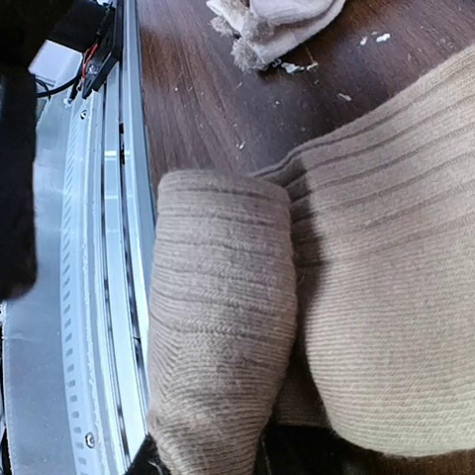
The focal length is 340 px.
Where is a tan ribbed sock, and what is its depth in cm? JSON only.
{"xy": [223, 306], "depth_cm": 6.4}
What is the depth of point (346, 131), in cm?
7.7
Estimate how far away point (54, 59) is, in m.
0.512
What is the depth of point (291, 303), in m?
0.068
